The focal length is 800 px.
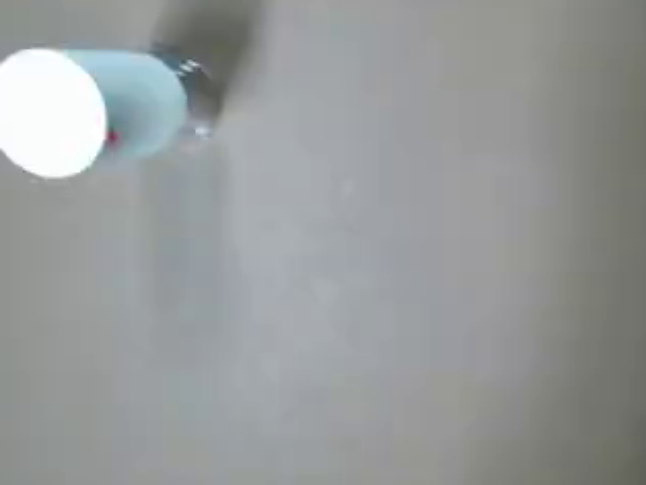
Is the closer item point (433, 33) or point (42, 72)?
point (42, 72)

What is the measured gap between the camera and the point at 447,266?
553mm

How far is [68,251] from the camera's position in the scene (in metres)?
0.598

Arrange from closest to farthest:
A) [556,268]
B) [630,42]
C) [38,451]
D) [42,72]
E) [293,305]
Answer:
1. [42,72]
2. [630,42]
3. [556,268]
4. [293,305]
5. [38,451]

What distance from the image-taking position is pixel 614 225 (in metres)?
0.527

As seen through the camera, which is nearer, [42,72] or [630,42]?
[42,72]

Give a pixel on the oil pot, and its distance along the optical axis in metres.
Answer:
(73,112), 0.388 metres

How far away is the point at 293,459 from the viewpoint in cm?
60.4

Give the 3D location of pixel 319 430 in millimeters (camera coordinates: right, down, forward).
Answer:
(-2, 142, 596)

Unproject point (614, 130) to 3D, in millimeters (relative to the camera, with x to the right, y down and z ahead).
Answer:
(192, -74, 515)

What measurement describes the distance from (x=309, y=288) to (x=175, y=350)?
113 mm

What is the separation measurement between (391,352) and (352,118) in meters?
0.168

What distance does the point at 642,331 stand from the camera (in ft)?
1.767

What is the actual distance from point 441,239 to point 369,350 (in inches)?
3.83

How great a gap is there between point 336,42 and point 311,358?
0.223 meters

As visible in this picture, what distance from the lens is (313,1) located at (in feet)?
1.744

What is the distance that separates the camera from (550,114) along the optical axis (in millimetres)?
520

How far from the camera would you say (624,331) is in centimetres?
54.1
